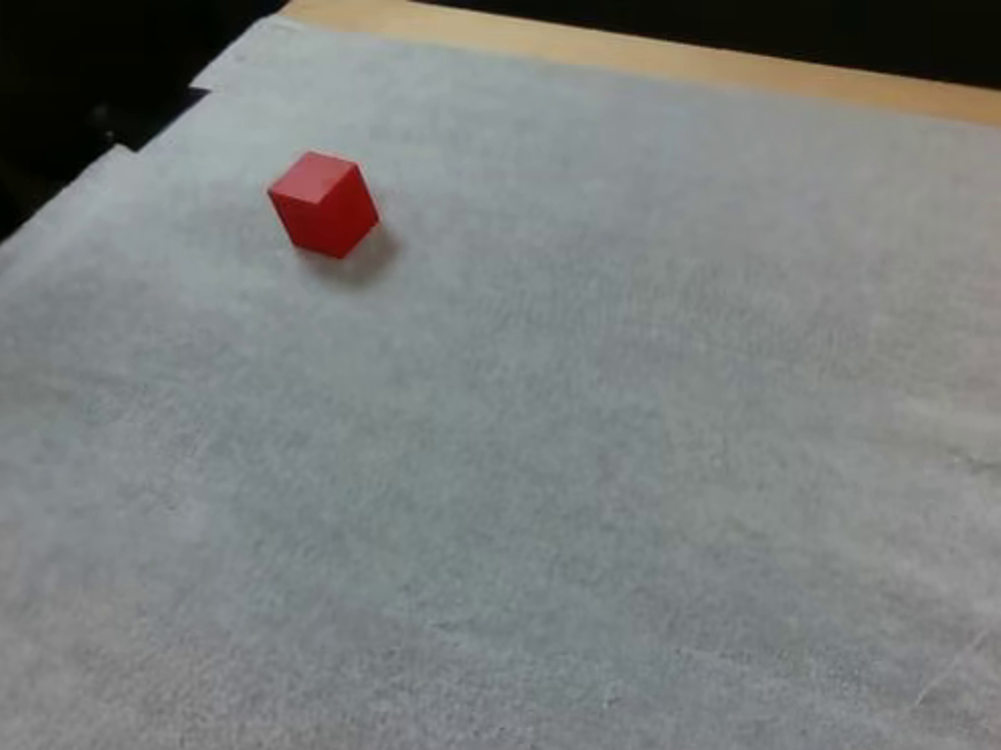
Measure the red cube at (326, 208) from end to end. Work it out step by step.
Physical size: about 5.8 cm
Edge pixels: (301, 157), (348, 251)
Apparent size = sqrt((348 - 301)^2 + (251 - 157)^2) = 105 px
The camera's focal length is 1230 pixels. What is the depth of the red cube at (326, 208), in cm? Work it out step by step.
Depth = focal length * physical size / apparent size = 1230 * 5.8 / 105 = 67.9 cm
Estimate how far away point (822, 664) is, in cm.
48.8
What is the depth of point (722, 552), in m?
0.532
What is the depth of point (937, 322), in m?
0.591
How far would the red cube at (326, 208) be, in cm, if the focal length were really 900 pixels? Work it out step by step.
Depth = focal length * physical size / apparent size = 900 * 5.8 / 105 = 49.7 cm
